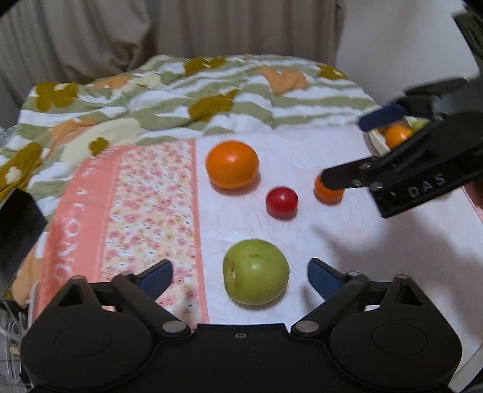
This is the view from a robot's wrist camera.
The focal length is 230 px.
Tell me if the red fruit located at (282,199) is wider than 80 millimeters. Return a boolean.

false

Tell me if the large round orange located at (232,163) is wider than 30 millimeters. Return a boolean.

true

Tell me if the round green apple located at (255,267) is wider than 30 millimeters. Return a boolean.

true

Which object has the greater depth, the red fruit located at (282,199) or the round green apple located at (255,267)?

the red fruit

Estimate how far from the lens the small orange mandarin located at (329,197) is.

230 millimeters

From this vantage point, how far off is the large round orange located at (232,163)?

227 millimeters

